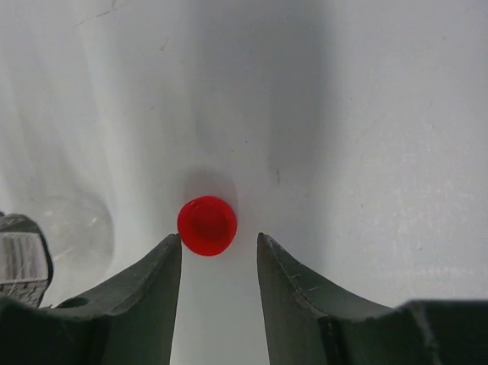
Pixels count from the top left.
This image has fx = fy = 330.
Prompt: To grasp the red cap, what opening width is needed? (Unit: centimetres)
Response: 3.3 centimetres.

